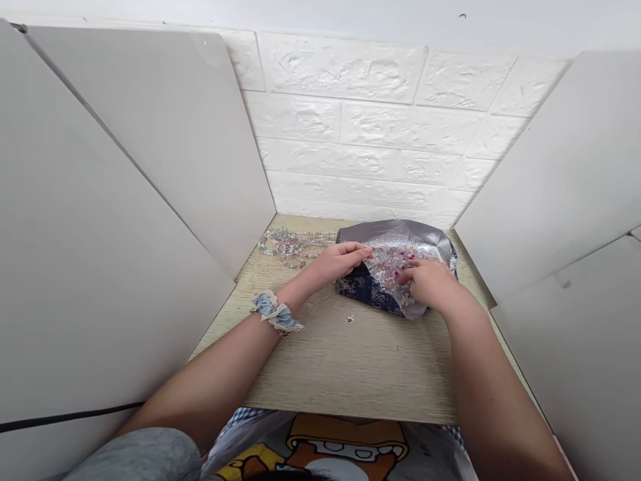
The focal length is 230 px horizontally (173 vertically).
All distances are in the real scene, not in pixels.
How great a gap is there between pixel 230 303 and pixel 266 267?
0.292 feet

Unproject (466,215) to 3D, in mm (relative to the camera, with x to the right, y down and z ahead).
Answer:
(280, -63, 415)

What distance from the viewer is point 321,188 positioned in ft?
1.488

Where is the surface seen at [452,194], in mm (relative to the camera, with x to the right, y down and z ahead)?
(248, -114, 411)

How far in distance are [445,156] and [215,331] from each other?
0.473 meters

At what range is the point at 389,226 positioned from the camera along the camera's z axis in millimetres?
421

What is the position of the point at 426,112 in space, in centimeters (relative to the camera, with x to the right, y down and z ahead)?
(14.4, -23.2, 29.7)

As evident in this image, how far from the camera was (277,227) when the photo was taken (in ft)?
1.641

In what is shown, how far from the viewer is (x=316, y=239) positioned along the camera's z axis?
458 mm

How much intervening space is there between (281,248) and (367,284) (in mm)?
184

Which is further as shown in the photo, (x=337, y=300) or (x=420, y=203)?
(x=420, y=203)

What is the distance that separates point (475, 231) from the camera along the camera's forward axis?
0.381 m

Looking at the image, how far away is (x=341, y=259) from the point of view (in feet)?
0.996

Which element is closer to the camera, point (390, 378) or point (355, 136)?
point (390, 378)

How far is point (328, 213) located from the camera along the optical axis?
50.8 centimetres

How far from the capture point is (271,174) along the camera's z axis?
44.5 cm

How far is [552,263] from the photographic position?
23.1 centimetres

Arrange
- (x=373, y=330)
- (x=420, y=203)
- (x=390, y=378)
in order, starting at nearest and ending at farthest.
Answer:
(x=390, y=378), (x=373, y=330), (x=420, y=203)

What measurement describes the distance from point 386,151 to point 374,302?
1.018 ft

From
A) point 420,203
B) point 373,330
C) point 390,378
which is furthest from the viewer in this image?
point 420,203

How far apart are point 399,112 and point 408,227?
0.243m

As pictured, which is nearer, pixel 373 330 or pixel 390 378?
pixel 390 378

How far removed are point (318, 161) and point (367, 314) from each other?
1.098ft
